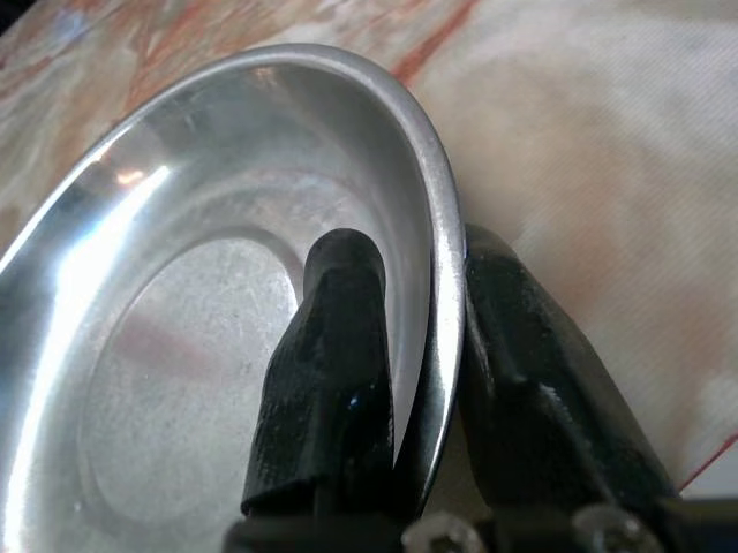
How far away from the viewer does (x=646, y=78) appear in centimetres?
12.4

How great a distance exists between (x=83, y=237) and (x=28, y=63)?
1.474 ft

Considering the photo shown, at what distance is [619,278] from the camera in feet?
0.337

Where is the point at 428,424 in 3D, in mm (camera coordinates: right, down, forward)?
(8, 21, 65)

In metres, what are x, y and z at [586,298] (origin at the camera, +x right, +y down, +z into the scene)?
(0.049, 0.006, 0.103)

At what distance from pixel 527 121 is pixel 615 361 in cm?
7.4

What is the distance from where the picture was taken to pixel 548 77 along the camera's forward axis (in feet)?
0.459

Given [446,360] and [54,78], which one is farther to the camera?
[54,78]

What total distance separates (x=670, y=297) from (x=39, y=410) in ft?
0.655

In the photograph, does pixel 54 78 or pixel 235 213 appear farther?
pixel 54 78

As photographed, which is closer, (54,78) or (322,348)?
(322,348)

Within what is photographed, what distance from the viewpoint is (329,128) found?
14.3 cm

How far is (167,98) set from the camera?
166 millimetres

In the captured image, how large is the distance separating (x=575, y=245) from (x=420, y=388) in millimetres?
65

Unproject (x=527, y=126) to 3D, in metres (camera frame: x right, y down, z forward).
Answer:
(0.046, -0.042, 0.135)

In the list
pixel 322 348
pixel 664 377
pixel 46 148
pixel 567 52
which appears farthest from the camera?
pixel 46 148

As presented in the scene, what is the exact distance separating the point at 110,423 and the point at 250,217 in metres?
0.083

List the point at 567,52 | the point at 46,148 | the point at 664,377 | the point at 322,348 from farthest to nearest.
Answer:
the point at 46,148, the point at 567,52, the point at 664,377, the point at 322,348

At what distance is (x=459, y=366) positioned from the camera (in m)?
0.066

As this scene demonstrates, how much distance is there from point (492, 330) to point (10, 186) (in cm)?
36.3

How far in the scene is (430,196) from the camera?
8.6 centimetres

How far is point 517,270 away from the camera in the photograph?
0.077 metres

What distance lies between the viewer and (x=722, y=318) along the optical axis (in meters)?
0.090
